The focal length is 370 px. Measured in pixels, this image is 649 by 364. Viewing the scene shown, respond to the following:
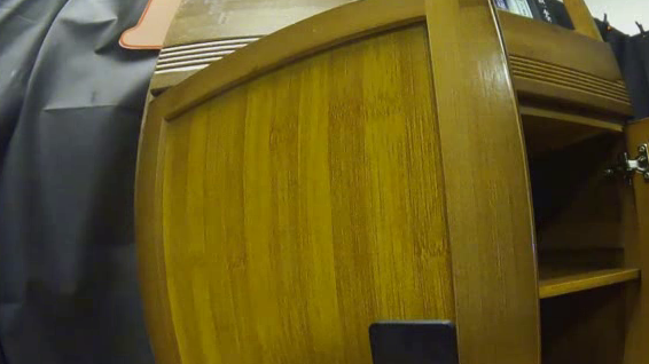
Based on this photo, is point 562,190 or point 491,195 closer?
point 491,195

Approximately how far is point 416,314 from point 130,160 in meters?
0.608

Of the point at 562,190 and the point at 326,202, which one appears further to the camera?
the point at 562,190

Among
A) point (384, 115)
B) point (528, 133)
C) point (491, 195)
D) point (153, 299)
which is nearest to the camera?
point (491, 195)

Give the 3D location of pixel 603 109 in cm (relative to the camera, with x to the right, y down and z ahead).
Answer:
(30.4, -11.6, 32.6)

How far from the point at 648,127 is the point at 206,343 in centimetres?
49.4

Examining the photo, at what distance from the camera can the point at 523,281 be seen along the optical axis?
112mm

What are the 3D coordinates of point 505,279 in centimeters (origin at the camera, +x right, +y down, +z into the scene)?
(6.4, 3.9, 11.5)

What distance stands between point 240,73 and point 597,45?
448 mm

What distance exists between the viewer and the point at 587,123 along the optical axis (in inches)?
13.02

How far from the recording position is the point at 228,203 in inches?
7.54

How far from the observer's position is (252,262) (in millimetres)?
178

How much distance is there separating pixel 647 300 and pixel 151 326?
516mm

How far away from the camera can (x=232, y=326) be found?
19.0 centimetres

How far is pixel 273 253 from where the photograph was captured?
0.172m

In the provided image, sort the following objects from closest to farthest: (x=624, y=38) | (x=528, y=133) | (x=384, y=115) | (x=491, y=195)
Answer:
(x=491, y=195) < (x=384, y=115) < (x=528, y=133) < (x=624, y=38)

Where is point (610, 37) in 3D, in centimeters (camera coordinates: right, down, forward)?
(85.2, -62.2, 85.2)

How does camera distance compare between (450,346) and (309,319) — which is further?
(309,319)

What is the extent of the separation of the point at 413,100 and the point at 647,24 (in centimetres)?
126.4

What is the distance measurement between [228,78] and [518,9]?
20.83 inches

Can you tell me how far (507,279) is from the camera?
114 millimetres

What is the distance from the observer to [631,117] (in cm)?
33.1

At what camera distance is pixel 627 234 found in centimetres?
32.8
